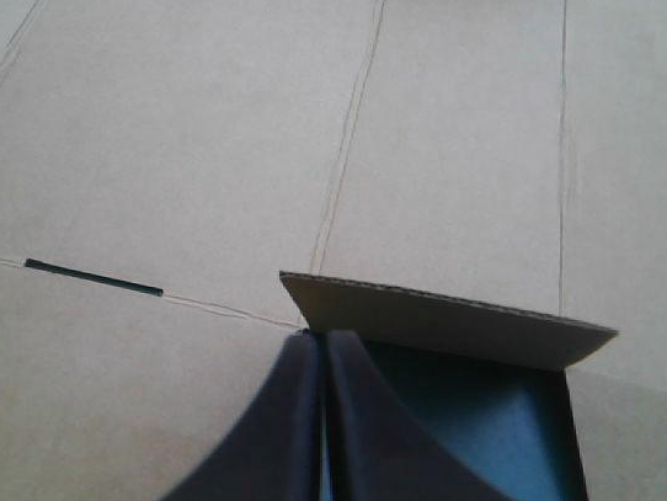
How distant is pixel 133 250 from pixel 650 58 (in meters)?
0.306

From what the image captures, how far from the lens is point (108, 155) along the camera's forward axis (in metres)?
0.283

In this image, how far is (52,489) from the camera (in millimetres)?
221

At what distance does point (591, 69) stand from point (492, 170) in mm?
99

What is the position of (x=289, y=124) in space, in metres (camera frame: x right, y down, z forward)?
(-0.022, -0.064, 0.304)

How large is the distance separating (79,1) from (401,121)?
187mm

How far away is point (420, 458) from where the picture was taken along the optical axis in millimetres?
76

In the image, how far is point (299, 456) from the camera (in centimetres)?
7.7

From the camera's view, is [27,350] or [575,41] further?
[575,41]

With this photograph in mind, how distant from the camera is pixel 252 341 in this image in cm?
25.6

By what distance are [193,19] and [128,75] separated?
0.052m

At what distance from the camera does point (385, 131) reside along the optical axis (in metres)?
0.309

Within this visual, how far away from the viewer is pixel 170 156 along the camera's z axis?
28.7 cm

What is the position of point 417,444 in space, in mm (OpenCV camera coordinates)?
(11, 25, 80)

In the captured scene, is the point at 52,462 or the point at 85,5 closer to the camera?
the point at 52,462

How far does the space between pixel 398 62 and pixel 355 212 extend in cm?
10.1

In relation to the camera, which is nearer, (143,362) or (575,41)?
(143,362)

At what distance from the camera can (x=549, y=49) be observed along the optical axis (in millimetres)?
350

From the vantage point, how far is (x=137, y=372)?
24.2 centimetres

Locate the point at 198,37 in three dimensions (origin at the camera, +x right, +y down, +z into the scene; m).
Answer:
(-0.073, -0.115, 0.323)
